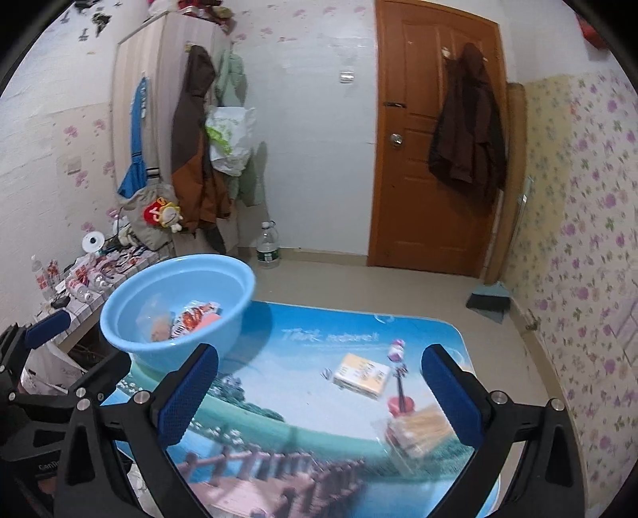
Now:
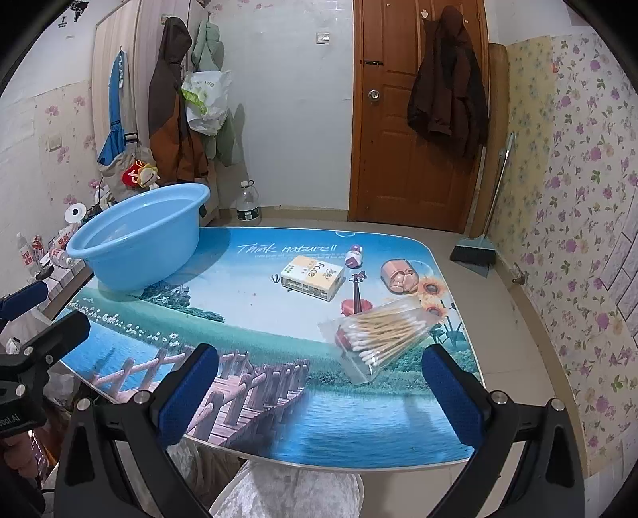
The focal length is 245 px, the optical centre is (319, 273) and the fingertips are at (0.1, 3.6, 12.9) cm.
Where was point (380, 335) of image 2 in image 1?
[422, 435]
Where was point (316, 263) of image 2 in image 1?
[366, 365]
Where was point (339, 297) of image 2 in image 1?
[386, 395]
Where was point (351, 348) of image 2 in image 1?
[399, 445]
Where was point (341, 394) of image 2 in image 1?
[392, 483]
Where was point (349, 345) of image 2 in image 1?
[397, 443]
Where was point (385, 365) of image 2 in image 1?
[425, 457]
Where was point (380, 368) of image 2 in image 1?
[422, 460]
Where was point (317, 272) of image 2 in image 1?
[368, 375]
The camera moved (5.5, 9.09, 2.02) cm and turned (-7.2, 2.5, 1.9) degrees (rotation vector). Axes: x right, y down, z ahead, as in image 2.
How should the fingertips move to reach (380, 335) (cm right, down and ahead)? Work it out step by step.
Same point in image 1: (422, 435)
Lens distortion: too large to triangulate
Estimated depth: about 21.3 cm
Right of the camera: about 5.5 cm
Down from the camera: about 5.7 cm
From the fingertips = (right, down, depth) - fingertips = (5.5, 5.7, 21.3) - (0.1, 3.6, 12.9) = (5.4, 2.1, 8.4) cm
Between the fingers? no
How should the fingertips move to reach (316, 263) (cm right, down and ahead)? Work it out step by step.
Same point in image 1: (366, 365)
Lens distortion: too large to triangulate
Estimated depth: about 29.8 cm
Right of the camera = (x - centre x) * depth / focal length = (316 - 319) * 29.8 / 245 = -0.4 cm
Down from the camera = (y - centre y) * depth / focal length = (263 - 273) * 29.8 / 245 = -1.2 cm
From the fingertips = (right, down, depth) - fingertips = (-0.4, -1.2, 29.8) - (0.1, 3.6, 12.9) = (-0.5, -4.8, 16.9) cm
Between the fingers? no
